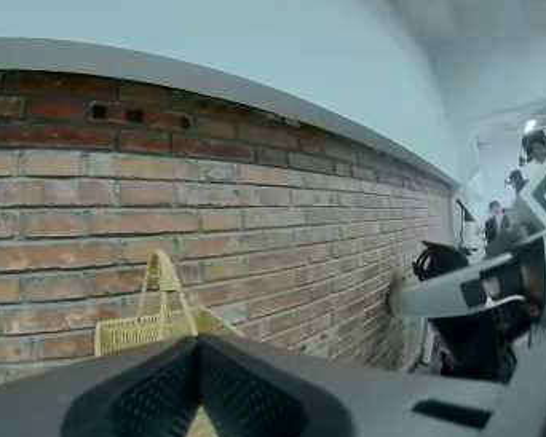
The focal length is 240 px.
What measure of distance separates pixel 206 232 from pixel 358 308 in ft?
2.50

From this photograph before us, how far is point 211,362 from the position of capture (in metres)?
0.09

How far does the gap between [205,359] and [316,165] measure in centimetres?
80.3

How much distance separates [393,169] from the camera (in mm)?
1342

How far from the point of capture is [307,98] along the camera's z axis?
0.60 metres

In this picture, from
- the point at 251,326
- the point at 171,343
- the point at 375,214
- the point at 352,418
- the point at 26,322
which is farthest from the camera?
the point at 375,214

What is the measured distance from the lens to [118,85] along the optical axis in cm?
40.3

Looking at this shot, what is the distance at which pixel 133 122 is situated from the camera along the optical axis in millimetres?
426

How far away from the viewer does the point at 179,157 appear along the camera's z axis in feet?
1.63

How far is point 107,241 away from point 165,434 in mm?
419

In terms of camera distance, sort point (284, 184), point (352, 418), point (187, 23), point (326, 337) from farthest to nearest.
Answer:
point (326, 337) > point (284, 184) > point (187, 23) > point (352, 418)

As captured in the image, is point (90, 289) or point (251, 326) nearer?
point (90, 289)

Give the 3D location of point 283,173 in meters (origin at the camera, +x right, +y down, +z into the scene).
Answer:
(0.033, -0.133, 0.721)

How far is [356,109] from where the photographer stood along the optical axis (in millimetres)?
798

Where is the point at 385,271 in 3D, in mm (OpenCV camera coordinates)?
(553, 254, 1185)

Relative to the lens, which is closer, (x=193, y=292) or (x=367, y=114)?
(x=193, y=292)

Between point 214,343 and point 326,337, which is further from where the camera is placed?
point 326,337

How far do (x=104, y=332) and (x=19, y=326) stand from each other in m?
0.17

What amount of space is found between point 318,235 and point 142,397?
782 millimetres

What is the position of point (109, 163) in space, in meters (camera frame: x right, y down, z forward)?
(-0.312, -0.112, 0.389)

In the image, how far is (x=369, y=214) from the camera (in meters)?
1.08

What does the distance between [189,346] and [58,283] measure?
1.341 ft

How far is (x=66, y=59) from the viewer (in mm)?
264
